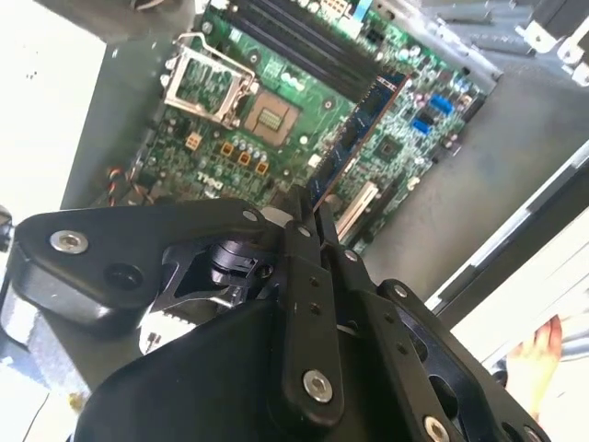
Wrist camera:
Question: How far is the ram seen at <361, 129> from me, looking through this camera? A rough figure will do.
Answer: 14 centimetres

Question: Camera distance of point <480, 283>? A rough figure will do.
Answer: 23 centimetres

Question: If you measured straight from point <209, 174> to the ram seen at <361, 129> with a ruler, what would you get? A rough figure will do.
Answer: 24 centimetres

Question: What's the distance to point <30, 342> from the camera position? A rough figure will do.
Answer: 7 centimetres

